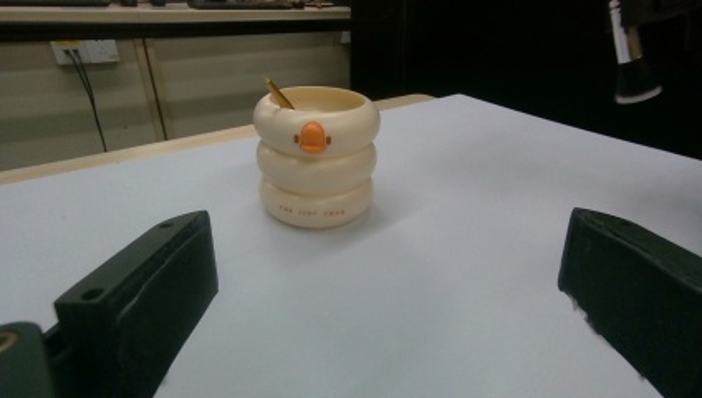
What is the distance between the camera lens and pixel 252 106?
1.610 metres

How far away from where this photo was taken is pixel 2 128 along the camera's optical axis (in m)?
1.075

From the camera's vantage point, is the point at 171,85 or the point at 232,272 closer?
the point at 232,272

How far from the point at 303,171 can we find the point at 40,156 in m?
1.330

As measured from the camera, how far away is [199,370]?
19.0 centimetres

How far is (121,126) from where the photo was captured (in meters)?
1.290

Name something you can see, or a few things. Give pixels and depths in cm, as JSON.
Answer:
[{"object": "cream ringed cup", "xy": [317, 156], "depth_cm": 26.4}, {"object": "thin wooden stick", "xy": [278, 93], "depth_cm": 25.7}]

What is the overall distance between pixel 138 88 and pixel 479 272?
140.2 centimetres

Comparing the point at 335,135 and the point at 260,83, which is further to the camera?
the point at 260,83

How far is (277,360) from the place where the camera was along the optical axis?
0.198m

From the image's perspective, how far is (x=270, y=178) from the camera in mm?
288

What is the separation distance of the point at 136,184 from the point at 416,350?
306 millimetres

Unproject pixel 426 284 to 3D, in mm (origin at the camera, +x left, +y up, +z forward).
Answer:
(-53, -60, 254)

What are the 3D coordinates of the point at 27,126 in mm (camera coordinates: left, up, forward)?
(1013, 225, 1112)

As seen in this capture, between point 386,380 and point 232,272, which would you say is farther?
point 232,272

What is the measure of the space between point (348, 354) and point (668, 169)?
0.477 meters

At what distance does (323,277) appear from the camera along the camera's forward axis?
25.5 centimetres

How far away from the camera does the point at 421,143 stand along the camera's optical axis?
1.586ft
